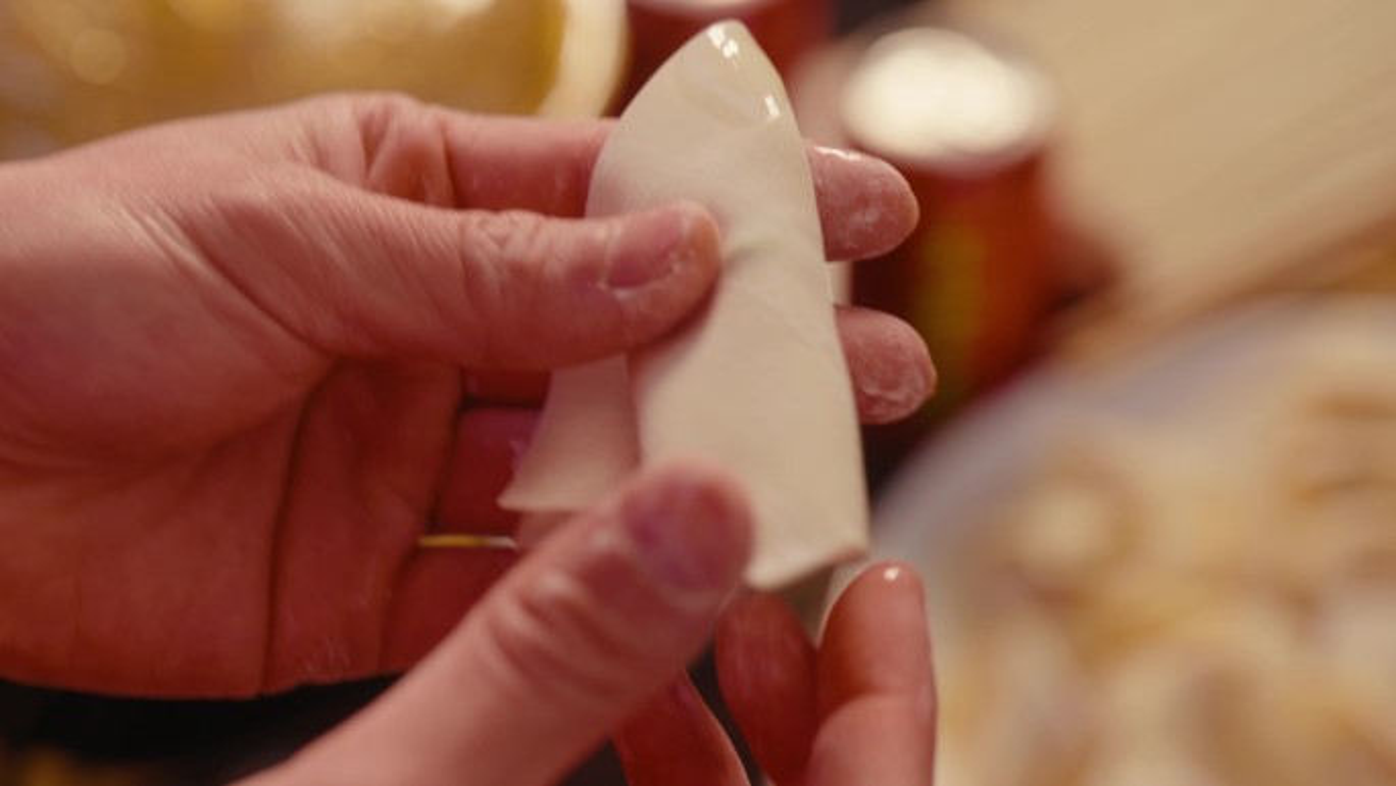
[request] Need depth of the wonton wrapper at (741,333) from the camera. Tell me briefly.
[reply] Somewhere near 0.350 meters.
